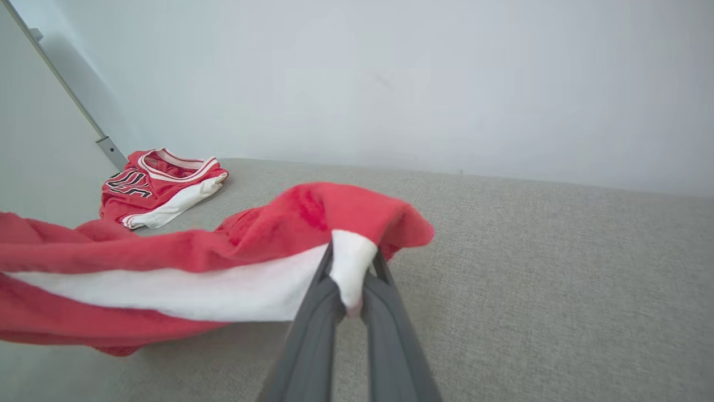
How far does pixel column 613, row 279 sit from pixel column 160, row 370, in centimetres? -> Approximately 35.4 centimetres.
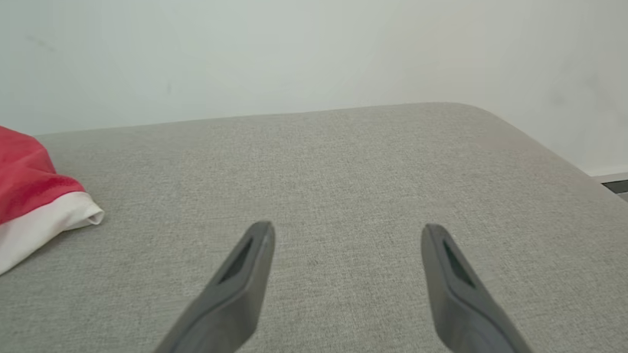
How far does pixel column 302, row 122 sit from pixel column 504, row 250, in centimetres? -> Approximately 25.7 centimetres.
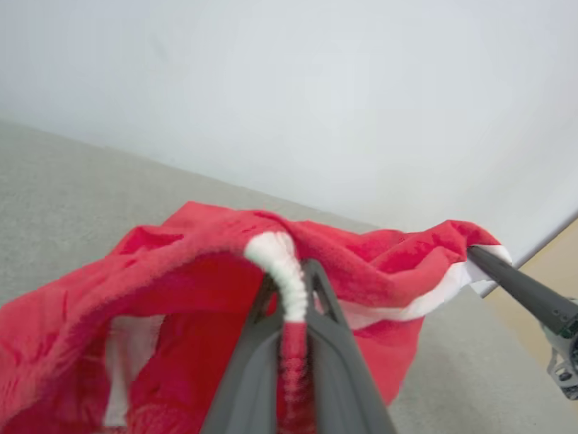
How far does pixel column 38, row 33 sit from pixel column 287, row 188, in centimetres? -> Approximately 44.9 centimetres.
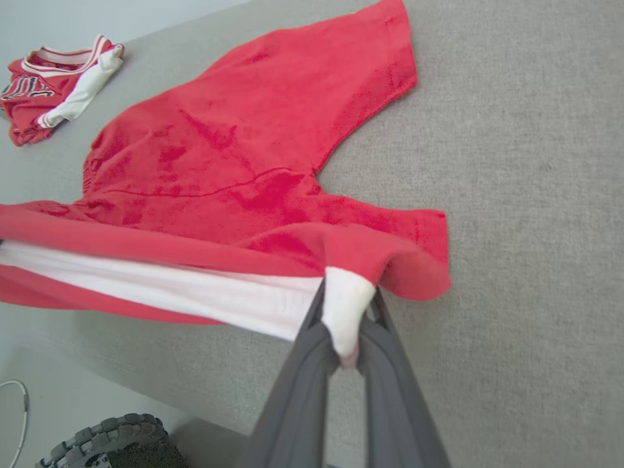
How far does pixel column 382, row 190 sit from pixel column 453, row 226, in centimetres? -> Approximately 5.0 centimetres.
